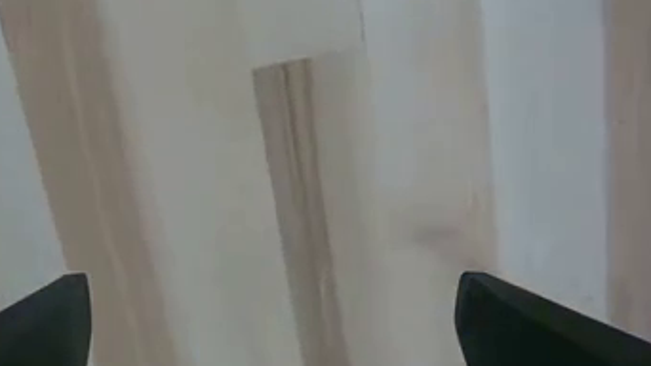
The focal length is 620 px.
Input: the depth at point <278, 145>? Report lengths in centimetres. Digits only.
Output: 24
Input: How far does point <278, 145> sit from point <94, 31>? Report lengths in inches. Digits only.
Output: 3
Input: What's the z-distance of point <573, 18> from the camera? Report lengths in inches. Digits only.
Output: 10
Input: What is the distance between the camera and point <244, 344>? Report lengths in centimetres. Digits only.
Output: 27
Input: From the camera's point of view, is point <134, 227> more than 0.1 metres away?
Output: yes
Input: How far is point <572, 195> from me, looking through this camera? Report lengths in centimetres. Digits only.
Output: 27
